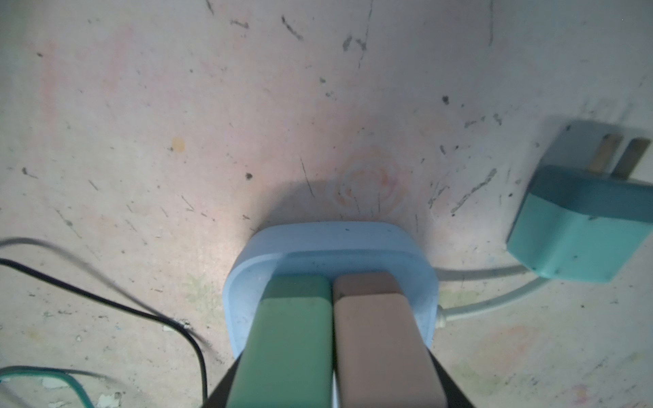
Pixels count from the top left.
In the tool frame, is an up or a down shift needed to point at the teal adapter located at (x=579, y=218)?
Up.
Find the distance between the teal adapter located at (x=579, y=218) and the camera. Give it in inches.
3.8 inches.
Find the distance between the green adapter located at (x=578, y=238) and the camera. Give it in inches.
3.9 inches.
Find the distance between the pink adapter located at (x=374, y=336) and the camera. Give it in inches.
2.7 inches.
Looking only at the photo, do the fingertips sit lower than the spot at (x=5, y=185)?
Yes.
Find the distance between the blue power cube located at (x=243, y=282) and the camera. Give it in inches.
3.7 inches.
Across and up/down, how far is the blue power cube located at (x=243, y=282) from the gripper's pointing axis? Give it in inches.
Left by 1.4 inches, then up by 0.9 inches.
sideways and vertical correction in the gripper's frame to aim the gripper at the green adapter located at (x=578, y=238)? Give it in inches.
Right by 4.2 inches, then up by 1.4 inches.
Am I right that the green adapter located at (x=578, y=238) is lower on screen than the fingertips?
No.
